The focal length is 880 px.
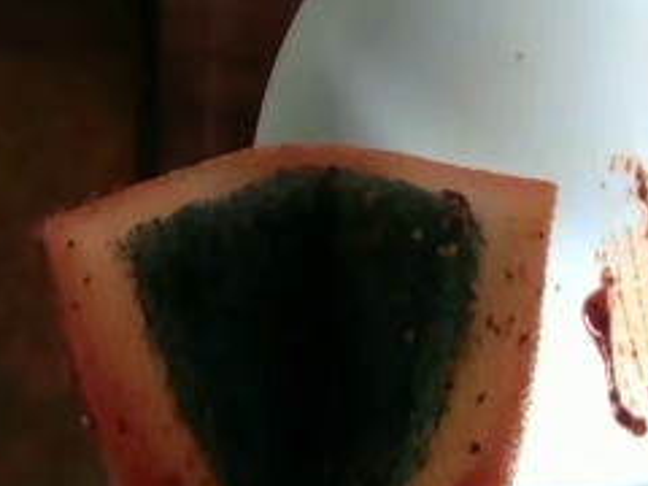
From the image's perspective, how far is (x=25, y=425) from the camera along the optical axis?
0.745ft

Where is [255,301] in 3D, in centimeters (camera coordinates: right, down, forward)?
(-0.6, 0.5, 8.0)

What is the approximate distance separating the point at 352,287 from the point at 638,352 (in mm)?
174

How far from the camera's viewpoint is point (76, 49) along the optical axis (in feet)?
0.751

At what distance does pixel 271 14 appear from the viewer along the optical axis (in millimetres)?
236

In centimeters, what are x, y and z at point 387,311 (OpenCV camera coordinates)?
(0.6, 0.6, 8.0)

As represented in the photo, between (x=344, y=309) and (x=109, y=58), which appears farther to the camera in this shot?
(x=109, y=58)

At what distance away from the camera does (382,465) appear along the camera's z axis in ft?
0.259

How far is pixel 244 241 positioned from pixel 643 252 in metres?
0.175

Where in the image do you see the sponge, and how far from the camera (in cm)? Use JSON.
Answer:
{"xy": [303, 344], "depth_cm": 8.0}

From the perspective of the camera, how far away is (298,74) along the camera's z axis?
211mm

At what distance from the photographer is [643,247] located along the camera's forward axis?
9.04 inches

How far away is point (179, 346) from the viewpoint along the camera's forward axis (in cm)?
7.9

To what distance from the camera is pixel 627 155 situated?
0.227 meters

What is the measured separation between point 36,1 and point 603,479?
7.72 inches

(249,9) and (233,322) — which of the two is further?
(249,9)

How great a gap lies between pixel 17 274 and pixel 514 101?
13.6cm
